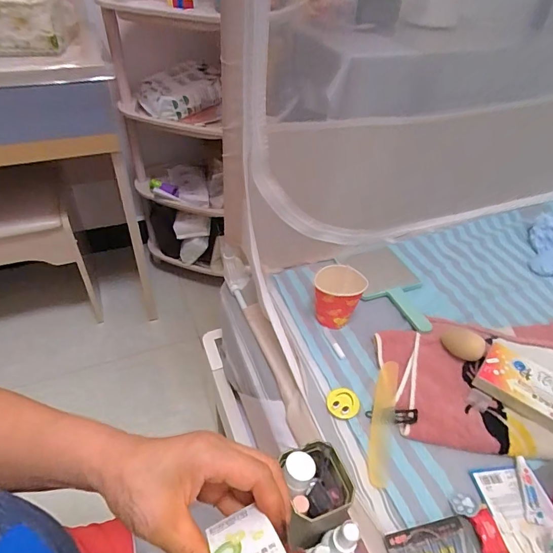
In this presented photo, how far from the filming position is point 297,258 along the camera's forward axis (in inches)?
27.25

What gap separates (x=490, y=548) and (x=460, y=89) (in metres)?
1.449

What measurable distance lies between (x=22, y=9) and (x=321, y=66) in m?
0.672

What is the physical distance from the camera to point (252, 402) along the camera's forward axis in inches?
28.93

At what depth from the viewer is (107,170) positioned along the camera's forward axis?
1226 mm

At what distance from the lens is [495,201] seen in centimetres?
88.1

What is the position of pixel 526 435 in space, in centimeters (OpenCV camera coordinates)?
(31.2, 19.8, 49.4)

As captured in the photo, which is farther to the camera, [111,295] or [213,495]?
[111,295]

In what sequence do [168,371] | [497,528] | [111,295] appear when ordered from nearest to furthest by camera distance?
[497,528] → [168,371] → [111,295]

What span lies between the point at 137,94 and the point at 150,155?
0.174m

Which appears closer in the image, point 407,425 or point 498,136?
point 407,425

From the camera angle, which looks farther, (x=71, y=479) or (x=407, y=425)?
(x=407, y=425)

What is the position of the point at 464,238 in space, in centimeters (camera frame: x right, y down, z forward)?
(37.4, -7.6, 79.0)

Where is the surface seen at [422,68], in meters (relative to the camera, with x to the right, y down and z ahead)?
(0.357, -0.509, 0.971)

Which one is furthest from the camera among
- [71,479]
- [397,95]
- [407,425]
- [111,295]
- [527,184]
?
[111,295]

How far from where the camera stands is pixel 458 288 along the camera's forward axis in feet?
2.239

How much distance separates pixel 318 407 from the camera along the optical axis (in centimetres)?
52.4

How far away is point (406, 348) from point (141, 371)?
0.867 meters

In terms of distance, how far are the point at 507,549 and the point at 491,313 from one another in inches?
13.63

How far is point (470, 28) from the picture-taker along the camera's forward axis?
49.46 inches

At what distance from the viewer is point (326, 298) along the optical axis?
0.571 meters

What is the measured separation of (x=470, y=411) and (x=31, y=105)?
35.25 inches

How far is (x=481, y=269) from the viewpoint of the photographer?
0.708 m
